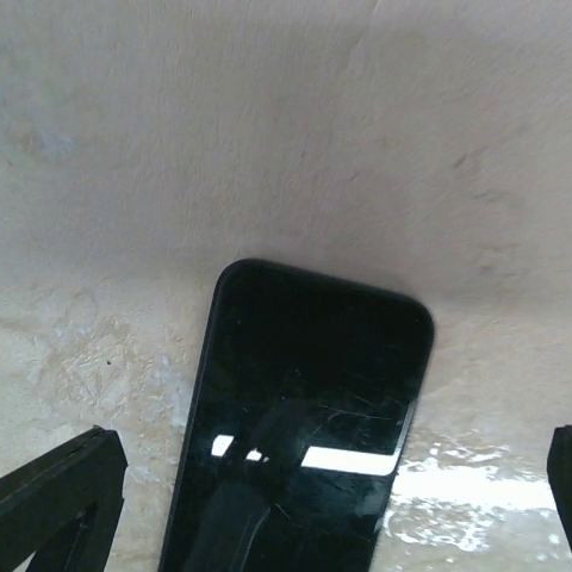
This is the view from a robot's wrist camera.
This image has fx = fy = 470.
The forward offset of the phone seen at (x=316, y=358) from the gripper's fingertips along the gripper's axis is 2.1 inches.
